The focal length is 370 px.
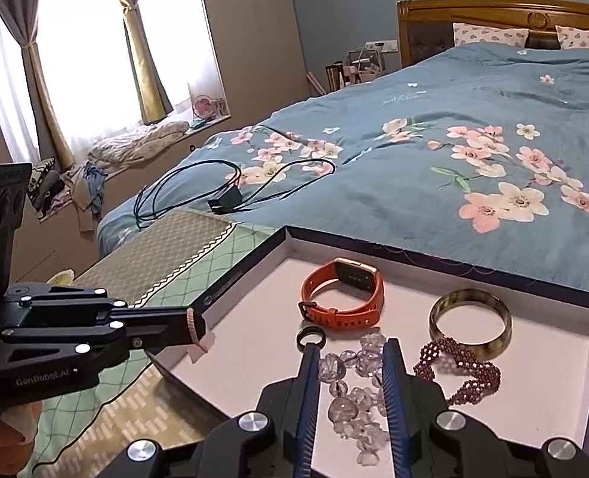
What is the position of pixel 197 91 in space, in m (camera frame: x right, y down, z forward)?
(-0.775, -1.134, 2.607)

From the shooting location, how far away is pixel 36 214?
168.6cm

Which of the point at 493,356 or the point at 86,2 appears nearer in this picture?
the point at 493,356

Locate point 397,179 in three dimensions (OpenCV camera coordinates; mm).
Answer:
(164, -97, 570)

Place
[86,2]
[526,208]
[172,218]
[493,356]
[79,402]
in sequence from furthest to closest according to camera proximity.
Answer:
[86,2] → [172,218] → [526,208] → [79,402] → [493,356]

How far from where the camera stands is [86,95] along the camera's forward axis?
6.756 ft

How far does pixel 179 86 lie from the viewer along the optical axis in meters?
2.524

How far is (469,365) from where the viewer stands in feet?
0.693

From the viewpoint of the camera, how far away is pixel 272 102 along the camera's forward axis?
2.718 m

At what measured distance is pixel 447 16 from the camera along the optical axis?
178.2 cm

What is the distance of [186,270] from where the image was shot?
0.408 m

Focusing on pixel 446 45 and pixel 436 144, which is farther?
pixel 446 45

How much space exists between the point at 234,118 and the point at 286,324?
8.071ft

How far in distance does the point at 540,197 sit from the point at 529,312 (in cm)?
33.8

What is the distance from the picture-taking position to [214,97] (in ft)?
8.205

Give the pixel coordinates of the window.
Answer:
(79, 54)

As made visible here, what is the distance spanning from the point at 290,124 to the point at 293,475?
120.8 cm

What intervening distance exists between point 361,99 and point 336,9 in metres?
1.665
